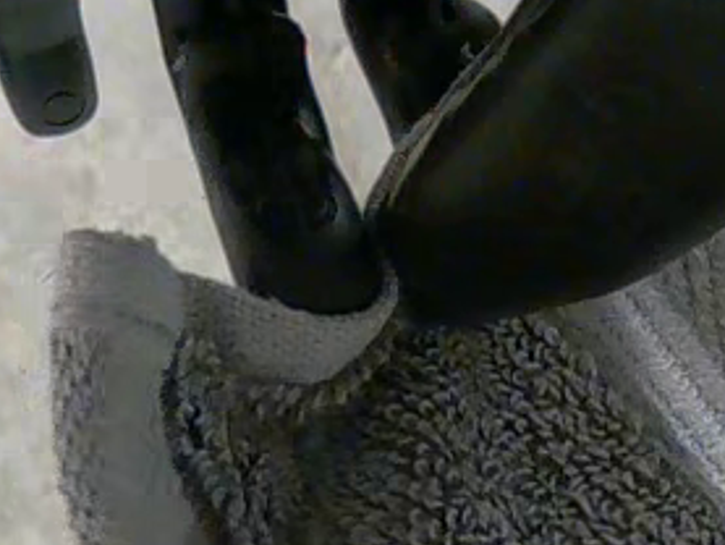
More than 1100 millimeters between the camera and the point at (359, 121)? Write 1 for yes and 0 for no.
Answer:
0
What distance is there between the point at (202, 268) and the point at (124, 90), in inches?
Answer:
4.7 inches
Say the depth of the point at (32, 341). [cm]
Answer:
61.7 centimeters
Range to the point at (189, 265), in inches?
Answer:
25.9 inches
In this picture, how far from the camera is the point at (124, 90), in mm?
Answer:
662 millimeters
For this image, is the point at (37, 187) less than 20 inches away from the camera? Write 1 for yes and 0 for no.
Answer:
0
